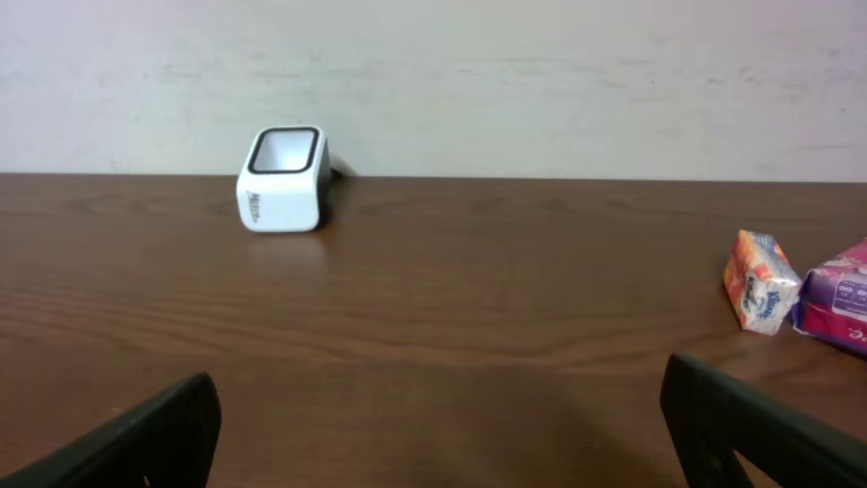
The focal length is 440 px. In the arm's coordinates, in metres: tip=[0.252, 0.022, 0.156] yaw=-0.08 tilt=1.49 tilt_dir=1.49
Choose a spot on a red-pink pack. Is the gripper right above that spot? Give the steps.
Red-pink pack: at (829, 312)
Where the gripper would land: below the image
Gap right in the image ≈ 0.285 m
Gap up in the image ≈ 0.185 m
Image right, in the arm's axes = (cos(yaw), sin(yaw)) = (cos(-0.08), sin(-0.08)) = (0.997, -0.080)
Image up, in the arm's axes = (-sin(yaw), cos(yaw)) = (0.080, 0.997)
Move = gap right · image right + gap up · image up = 0.285 · (0.997, -0.080) + 0.185 · (0.080, 0.997) = (0.299, 0.162) m
Target = tip + move = (0.252, 0.022) + (0.299, 0.162) = (0.551, 0.184) m
Length of the move = √(0.299² + 0.162²) = 0.340 m
Lined up (within 0.02 m)? 0.340 ≥ 0.02, so no
